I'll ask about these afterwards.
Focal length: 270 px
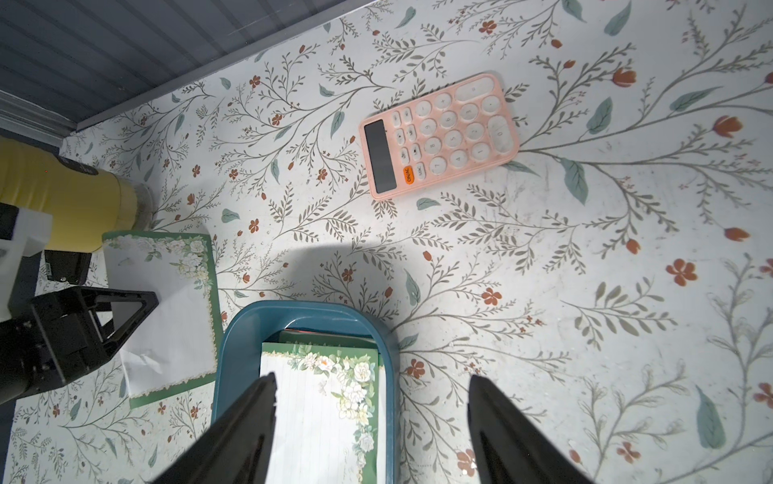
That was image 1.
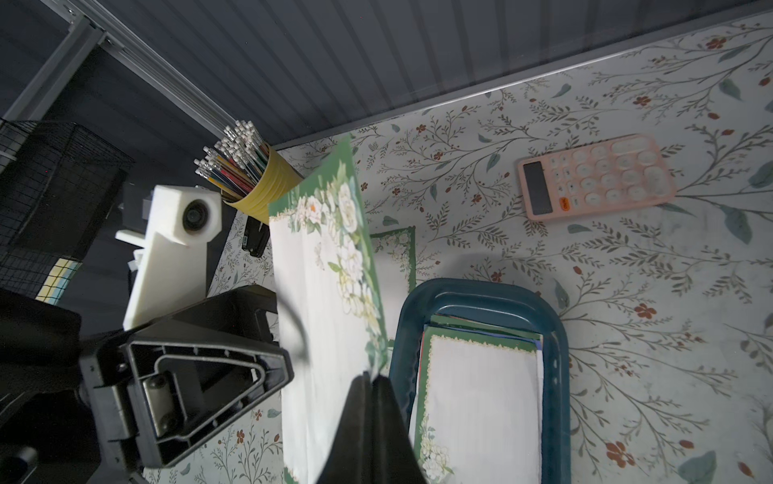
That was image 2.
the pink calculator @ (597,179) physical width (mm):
88
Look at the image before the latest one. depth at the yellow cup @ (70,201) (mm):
315
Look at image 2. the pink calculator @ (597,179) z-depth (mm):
323
